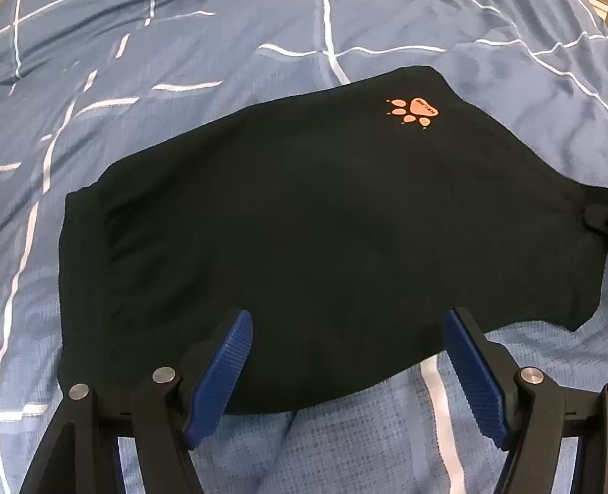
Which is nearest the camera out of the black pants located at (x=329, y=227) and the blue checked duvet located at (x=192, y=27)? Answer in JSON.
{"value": "black pants"}
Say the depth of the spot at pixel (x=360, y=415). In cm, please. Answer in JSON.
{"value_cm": 12.1}
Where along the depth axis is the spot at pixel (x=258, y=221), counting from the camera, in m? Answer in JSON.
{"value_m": 0.168}
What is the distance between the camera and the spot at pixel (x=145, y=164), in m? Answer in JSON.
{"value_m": 0.173}
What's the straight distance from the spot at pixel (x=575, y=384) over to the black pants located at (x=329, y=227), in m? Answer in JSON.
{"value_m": 0.157}
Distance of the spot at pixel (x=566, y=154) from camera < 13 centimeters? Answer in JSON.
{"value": false}
